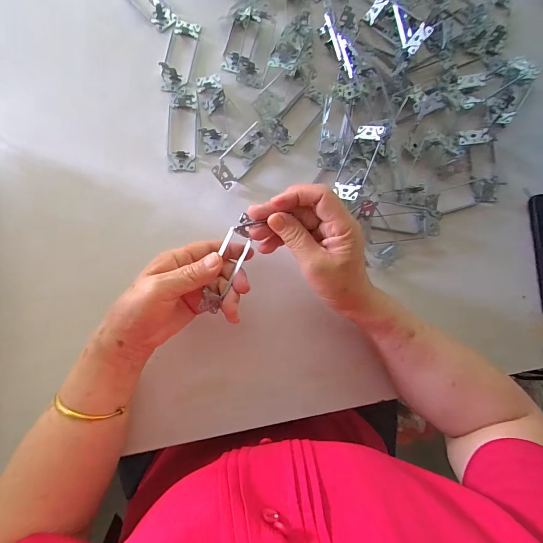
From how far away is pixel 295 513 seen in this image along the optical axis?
23.7 centimetres

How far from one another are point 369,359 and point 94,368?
0.301 metres

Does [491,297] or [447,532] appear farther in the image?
[491,297]

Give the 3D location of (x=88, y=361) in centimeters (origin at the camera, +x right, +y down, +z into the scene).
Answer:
(-17.2, 8.5, 29.1)

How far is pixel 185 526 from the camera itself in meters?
0.227

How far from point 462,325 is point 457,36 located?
0.443 meters

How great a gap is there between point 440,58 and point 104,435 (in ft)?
2.107

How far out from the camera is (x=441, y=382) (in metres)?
0.328

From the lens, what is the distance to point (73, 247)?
37.9cm

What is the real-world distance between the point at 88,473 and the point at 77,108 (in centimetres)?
43.6

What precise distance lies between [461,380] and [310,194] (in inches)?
9.87

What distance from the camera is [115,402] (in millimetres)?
309

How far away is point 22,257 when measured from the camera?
0.363m

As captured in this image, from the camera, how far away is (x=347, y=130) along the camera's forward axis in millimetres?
408

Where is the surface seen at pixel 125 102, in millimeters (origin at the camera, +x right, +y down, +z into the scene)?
(-194, -225, 415)

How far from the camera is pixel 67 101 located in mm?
416

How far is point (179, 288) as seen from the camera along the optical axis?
285 mm

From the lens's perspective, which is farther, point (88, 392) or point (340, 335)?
point (340, 335)

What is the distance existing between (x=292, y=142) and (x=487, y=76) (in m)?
0.298

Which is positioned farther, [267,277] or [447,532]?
[267,277]

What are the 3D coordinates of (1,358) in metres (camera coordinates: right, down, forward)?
(-0.302, 0.097, 0.348)

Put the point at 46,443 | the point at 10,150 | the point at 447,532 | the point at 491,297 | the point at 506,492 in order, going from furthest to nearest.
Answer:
the point at 491,297 → the point at 10,150 → the point at 46,443 → the point at 506,492 → the point at 447,532

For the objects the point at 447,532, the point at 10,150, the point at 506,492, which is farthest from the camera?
the point at 10,150
